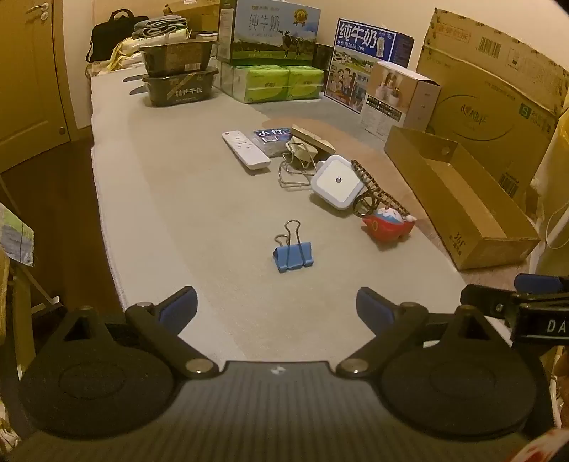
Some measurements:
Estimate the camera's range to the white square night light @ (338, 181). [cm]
35.8 cm
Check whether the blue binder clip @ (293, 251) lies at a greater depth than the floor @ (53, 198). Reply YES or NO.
NO
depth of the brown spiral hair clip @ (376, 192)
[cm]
34.8 cm
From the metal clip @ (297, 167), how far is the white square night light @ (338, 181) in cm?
10.7 cm
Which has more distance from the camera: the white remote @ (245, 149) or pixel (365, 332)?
the white remote @ (245, 149)
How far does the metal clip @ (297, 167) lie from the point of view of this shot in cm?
44.4 cm
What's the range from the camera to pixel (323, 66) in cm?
76.2 cm
